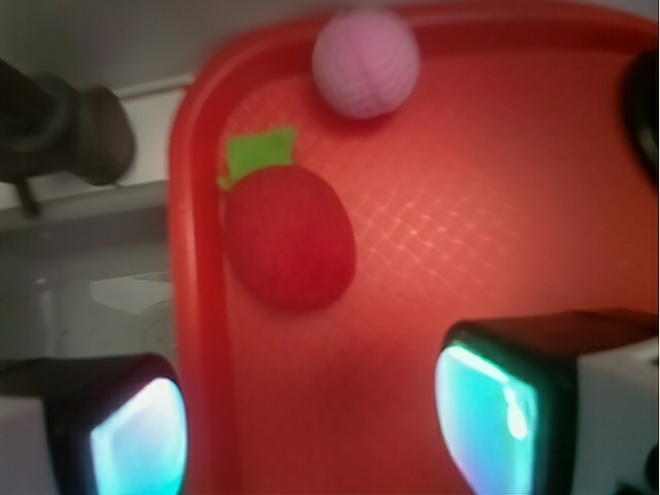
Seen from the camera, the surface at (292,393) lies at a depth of 14 cm.
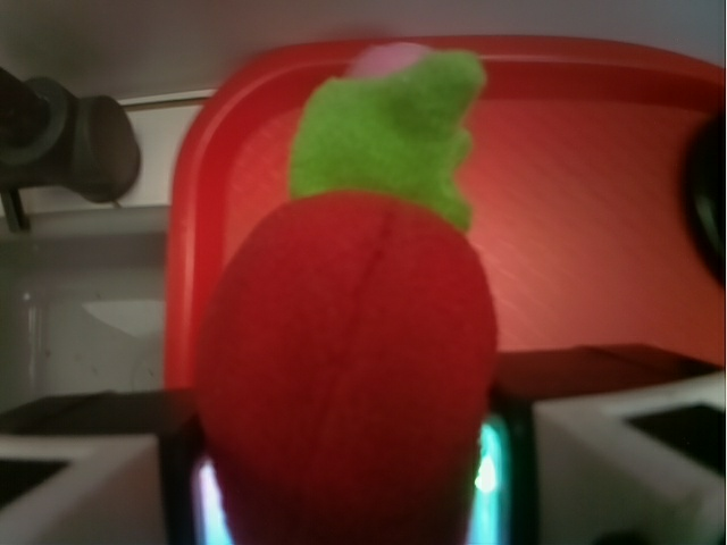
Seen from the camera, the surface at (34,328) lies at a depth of 21 cm.
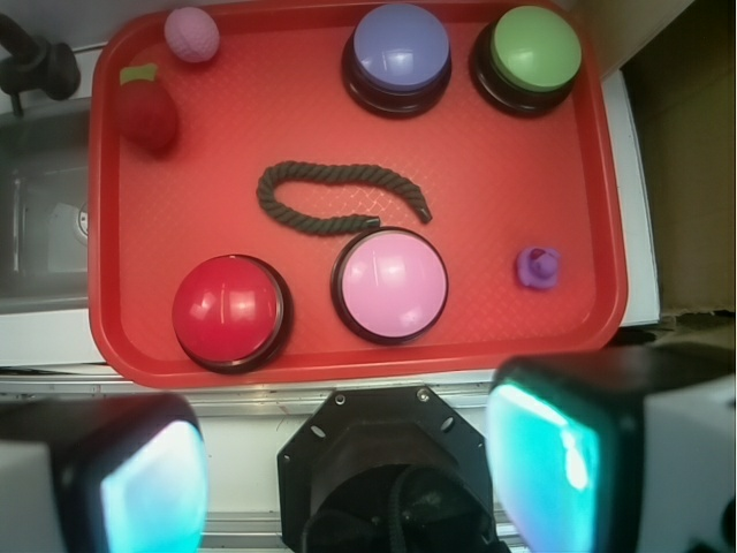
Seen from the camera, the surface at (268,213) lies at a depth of 29 cm.
